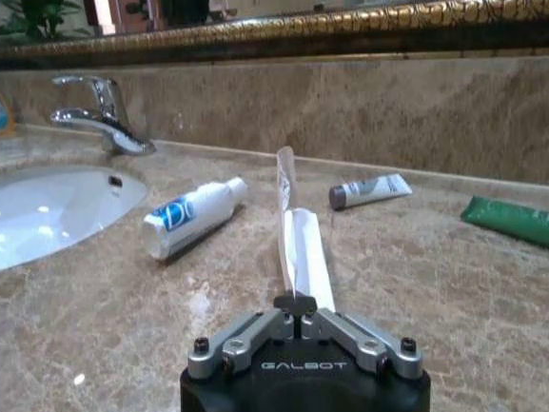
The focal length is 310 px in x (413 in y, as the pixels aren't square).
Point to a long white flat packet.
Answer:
(299, 241)

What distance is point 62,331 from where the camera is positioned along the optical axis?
261mm

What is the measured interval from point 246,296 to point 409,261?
0.160 metres

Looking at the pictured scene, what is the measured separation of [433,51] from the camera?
422 mm

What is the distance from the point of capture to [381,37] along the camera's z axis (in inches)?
17.44

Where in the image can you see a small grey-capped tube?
(368,191)

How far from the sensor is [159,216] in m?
0.314

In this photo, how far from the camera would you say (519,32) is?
372mm

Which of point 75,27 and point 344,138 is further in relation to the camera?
point 75,27

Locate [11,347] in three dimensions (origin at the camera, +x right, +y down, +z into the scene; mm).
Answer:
(-211, 85, 251)

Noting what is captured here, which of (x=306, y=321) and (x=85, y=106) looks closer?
(x=306, y=321)

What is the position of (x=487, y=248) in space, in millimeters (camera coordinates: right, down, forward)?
(213, 32, 307)

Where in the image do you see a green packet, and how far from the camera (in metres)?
(522, 223), 0.308 metres

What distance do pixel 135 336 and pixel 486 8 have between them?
1.541 feet

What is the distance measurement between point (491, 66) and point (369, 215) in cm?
21.9

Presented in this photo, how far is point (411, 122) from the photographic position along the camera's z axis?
455mm

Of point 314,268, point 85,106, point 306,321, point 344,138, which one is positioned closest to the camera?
point 306,321

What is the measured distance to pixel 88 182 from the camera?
63.0 centimetres

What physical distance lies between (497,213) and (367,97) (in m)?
0.220

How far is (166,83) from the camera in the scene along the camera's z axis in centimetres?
66.0
